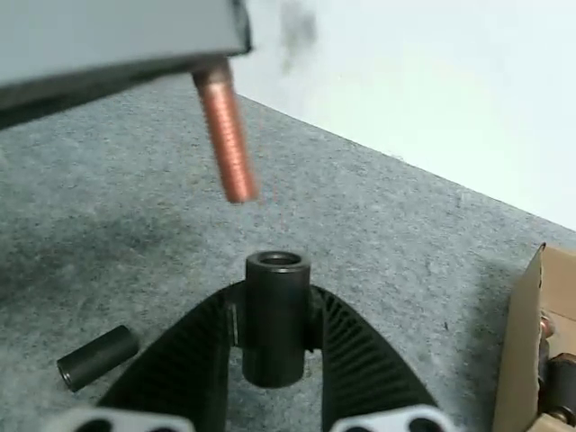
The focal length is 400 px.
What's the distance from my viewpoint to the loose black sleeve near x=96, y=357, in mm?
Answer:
202 mm.
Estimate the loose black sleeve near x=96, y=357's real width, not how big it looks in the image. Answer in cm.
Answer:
1.7 cm.
